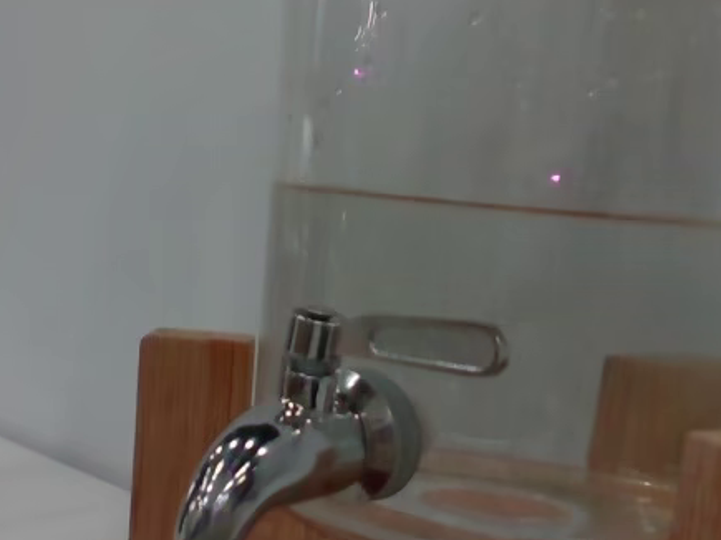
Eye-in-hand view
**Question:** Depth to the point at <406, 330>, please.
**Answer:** 8.4 inches.

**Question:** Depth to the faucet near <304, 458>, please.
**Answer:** 8.8 inches.

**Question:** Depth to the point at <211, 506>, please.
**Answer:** 8.4 inches.

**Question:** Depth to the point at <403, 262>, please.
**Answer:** 9.8 inches.

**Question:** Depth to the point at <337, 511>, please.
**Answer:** 10.2 inches.

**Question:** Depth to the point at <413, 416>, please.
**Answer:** 9.8 inches.

